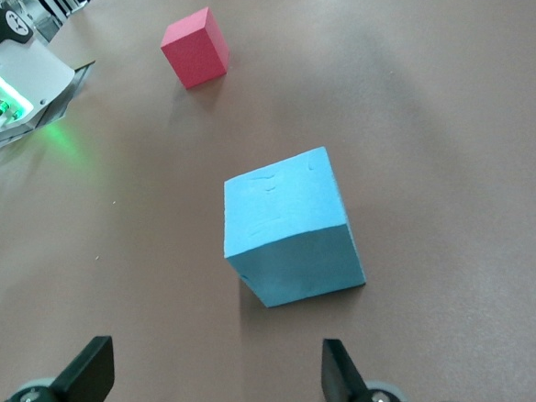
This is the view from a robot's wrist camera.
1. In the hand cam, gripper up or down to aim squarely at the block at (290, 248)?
up
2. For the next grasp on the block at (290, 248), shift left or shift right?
right
